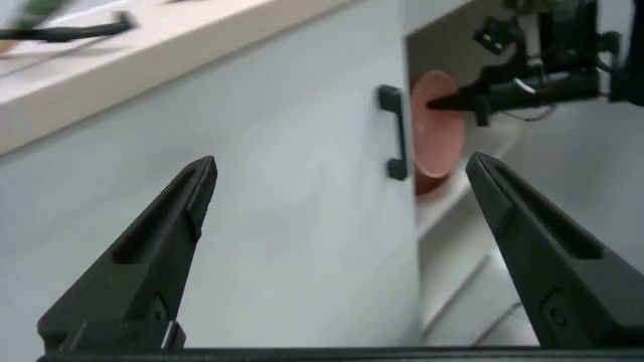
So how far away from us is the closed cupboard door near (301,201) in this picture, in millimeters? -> 258mm.
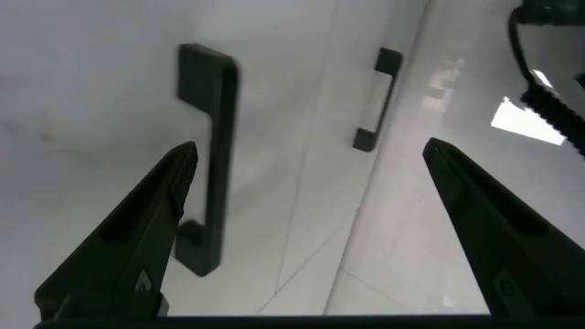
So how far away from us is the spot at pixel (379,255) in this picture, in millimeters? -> 557mm.
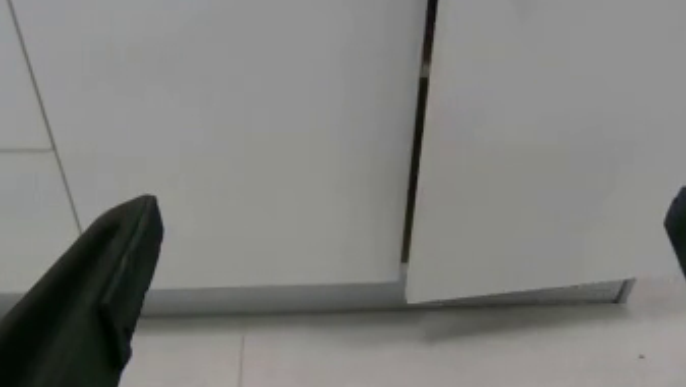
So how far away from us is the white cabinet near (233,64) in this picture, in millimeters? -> 676mm.
